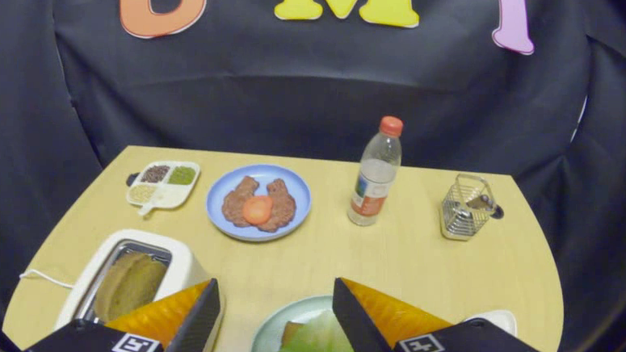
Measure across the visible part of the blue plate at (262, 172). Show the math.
Physical span ≈ 20.4 cm
Opposite edges: (207, 203), (310, 203)
Apparent span = 310 - 207 = 103 px
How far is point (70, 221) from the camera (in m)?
0.46
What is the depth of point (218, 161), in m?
0.65
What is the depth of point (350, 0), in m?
0.47
